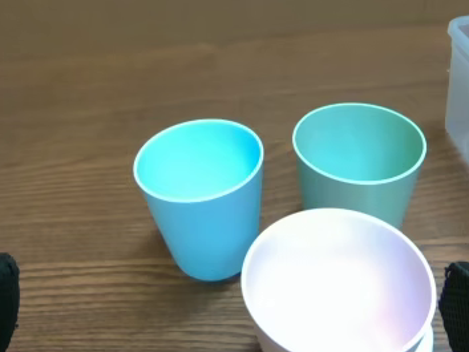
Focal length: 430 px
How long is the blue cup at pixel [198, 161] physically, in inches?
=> That's around 4.0 in.
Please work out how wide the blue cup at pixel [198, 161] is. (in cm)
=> That'd be about 6.4 cm.
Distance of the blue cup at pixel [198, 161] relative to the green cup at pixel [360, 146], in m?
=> ~0.110 m
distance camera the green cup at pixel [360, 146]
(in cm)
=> The depth is 29.4 cm.
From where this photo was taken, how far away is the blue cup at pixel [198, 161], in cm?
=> It's about 29.0 cm away.
